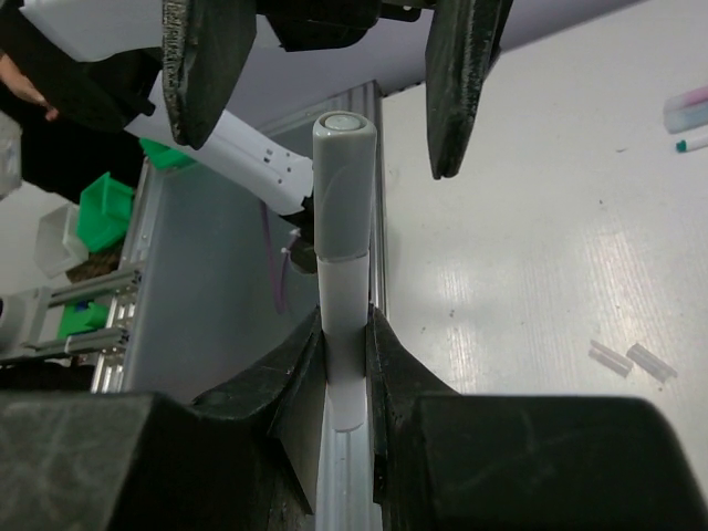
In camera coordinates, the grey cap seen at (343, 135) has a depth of 8cm.
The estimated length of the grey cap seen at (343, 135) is 3cm.
